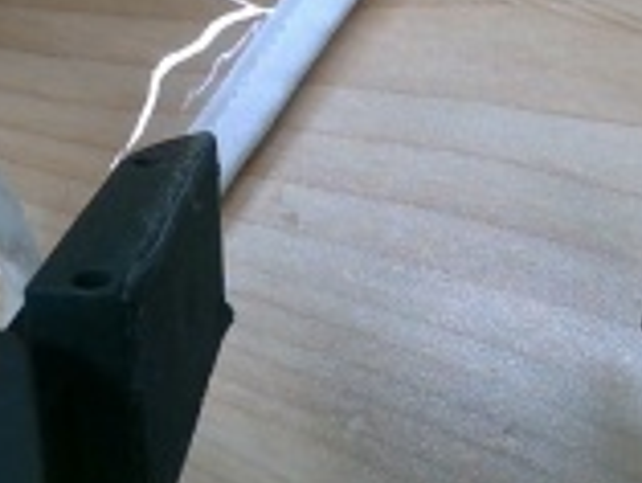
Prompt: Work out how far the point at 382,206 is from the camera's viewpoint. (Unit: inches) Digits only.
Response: 5.4

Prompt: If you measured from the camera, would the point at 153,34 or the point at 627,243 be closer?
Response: point at 627,243

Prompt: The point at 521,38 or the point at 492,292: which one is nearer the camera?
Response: point at 492,292

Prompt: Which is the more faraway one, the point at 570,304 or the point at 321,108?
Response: point at 321,108

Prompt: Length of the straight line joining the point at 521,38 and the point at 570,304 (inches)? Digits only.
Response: 2.0

